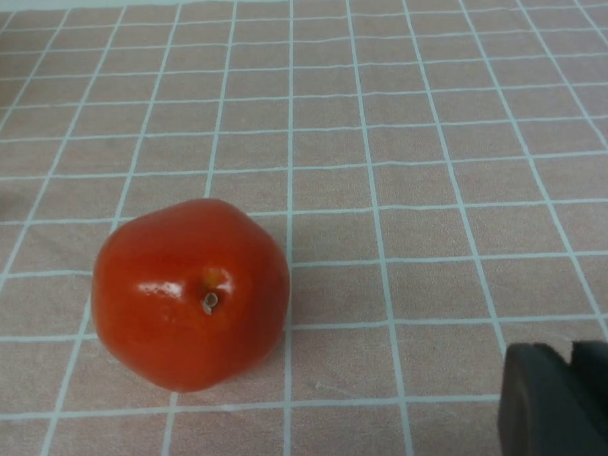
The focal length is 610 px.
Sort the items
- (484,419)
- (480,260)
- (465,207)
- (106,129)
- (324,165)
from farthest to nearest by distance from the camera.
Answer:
(106,129) → (324,165) → (465,207) → (480,260) → (484,419)

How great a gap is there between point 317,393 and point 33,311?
5.52 inches

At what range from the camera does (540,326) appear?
10.32 inches

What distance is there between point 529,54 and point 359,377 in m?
0.288

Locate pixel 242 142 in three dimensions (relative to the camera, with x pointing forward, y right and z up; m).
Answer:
(0.373, -0.038, 0.052)

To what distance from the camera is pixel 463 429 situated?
0.756 feet

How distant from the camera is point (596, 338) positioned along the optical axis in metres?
0.256

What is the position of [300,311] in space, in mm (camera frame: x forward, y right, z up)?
(276, -2, -38)

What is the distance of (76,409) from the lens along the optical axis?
0.811 ft

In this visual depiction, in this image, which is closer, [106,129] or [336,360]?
[336,360]

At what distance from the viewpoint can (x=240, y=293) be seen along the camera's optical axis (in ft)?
0.691

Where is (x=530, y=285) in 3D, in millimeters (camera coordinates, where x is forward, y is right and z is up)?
(278, 104, -27)

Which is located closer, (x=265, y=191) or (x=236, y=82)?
(x=265, y=191)

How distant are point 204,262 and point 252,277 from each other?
0.059 feet

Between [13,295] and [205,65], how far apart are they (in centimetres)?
22.0

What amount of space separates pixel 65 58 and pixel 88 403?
30.2 cm

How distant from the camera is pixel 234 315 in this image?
21.0cm

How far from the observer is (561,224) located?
0.306 m

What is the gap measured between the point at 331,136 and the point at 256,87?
0.078m

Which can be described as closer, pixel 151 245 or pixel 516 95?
pixel 151 245

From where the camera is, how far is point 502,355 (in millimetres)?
253

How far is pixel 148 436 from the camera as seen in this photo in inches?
9.31

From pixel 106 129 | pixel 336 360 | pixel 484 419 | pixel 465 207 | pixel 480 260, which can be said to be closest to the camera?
pixel 484 419
